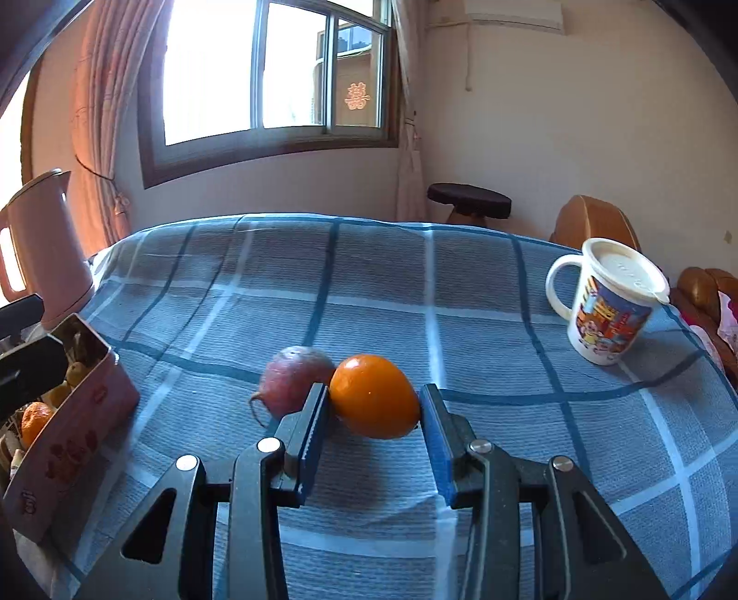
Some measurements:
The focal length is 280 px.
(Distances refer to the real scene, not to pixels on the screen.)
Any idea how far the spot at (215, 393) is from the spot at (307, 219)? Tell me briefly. Approximately 22.2cm.
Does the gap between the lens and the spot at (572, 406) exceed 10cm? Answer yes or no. Yes.
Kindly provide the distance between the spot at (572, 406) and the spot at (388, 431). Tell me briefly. Somewhere around 16.8cm.
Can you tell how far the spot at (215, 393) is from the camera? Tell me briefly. Looks like 18.2cm.
